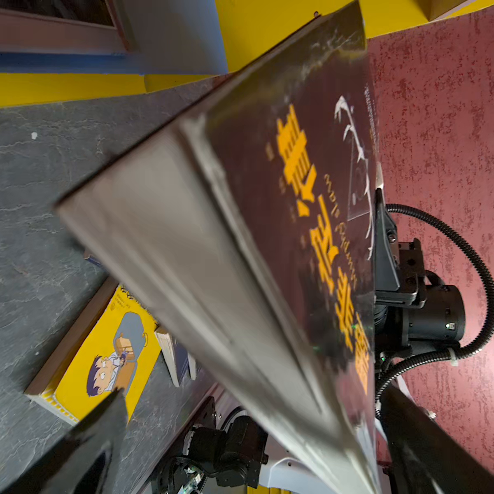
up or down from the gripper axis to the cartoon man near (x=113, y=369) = down
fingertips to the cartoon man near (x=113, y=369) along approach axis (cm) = 18
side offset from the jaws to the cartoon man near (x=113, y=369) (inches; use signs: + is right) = -7
